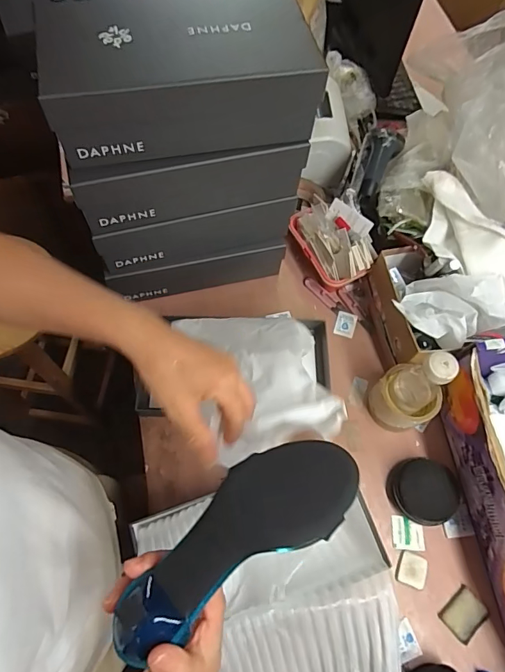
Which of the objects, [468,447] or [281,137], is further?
[468,447]

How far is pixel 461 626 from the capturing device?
583mm

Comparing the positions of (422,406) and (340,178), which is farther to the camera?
(340,178)

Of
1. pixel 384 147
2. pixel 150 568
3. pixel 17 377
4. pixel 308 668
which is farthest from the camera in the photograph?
pixel 17 377

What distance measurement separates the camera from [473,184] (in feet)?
2.235

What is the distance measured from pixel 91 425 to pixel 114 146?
984 mm

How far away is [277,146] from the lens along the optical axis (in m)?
0.540

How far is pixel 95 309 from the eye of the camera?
364 millimetres

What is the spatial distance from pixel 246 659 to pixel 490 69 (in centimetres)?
90.9

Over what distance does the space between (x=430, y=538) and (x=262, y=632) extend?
0.931ft

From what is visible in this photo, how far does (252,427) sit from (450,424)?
40.8cm

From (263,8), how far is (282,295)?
429mm

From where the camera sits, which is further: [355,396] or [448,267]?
[355,396]

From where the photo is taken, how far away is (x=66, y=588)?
36.6 centimetres

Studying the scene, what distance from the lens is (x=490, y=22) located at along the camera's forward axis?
678 mm

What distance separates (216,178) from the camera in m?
0.555

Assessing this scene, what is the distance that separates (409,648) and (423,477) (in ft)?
0.724

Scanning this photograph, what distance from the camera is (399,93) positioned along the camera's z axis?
38.16 inches

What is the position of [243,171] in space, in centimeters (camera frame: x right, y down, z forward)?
(-1.2, -21.4, 55.9)

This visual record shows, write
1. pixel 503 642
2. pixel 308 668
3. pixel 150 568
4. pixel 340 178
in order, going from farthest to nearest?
pixel 340 178, pixel 503 642, pixel 308 668, pixel 150 568

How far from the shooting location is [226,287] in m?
0.796

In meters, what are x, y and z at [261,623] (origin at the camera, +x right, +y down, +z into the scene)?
(0.010, 0.335, 0.501)

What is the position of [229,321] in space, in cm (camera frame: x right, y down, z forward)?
(-3.3, -2.1, 63.0)
